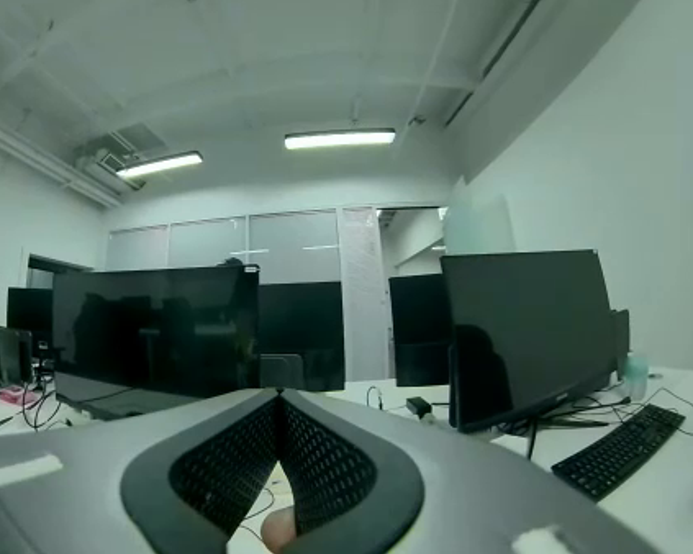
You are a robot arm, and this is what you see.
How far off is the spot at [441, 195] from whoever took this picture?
Looks like 3.233 m.

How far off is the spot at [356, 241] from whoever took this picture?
Looks like 3.064 m.

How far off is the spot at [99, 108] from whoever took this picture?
Looks like 1.631 m.

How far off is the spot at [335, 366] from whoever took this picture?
Looks like 0.774 m.

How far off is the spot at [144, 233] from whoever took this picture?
Looks like 2.734 m.

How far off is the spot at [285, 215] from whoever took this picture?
Looks like 2.994 m.

